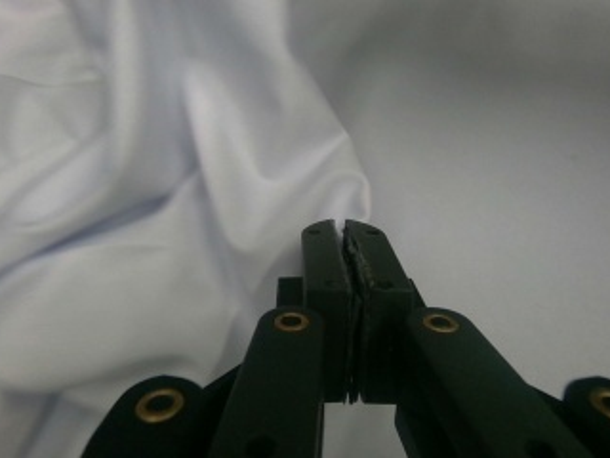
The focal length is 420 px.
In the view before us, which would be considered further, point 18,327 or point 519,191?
point 519,191

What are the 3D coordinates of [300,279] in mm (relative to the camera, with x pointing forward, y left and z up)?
(92, 1, -11)

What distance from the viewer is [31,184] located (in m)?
0.14

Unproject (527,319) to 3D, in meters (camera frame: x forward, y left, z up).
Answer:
(0.127, -0.068, -0.028)

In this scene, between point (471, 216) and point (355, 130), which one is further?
point (355, 130)

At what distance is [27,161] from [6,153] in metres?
0.01

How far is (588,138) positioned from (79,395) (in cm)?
19.4

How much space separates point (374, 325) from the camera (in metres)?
0.08

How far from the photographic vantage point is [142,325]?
0.351 feet

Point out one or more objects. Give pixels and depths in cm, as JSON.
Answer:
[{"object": "garment", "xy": [90, 208], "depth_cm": 13.4}]

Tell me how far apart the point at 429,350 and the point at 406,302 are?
14 millimetres

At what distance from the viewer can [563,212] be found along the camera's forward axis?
0.479ft

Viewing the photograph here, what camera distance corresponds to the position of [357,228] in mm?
106

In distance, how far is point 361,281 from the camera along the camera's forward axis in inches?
3.31

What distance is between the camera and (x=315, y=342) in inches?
2.61

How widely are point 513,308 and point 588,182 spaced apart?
6.3 cm

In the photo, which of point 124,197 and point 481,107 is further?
point 481,107

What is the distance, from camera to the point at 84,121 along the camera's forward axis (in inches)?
6.53
